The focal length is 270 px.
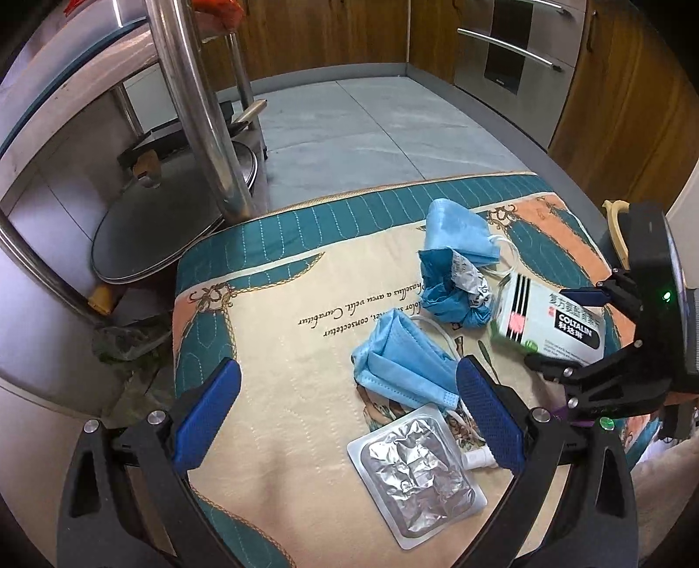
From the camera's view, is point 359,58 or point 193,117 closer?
point 193,117

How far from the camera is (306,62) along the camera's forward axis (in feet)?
3.433

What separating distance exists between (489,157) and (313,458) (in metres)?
0.937

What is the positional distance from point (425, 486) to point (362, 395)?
0.267 feet

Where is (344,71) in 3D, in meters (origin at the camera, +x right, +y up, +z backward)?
(-0.010, 1.192, -1.143)

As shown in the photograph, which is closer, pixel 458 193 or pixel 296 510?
pixel 296 510

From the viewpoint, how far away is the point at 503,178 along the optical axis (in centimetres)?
29.8

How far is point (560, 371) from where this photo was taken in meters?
0.145

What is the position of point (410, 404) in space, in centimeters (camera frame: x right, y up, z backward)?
(4.3, -8.0, -16.8)

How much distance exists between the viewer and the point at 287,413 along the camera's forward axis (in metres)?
0.177

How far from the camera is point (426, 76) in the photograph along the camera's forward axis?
1048mm

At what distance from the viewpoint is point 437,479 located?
0.452 feet

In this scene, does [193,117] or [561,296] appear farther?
[561,296]

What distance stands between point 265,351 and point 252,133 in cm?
68.2

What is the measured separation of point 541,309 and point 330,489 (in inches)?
8.65

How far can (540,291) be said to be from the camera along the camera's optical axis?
19.7 cm

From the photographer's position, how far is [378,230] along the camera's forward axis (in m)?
0.260
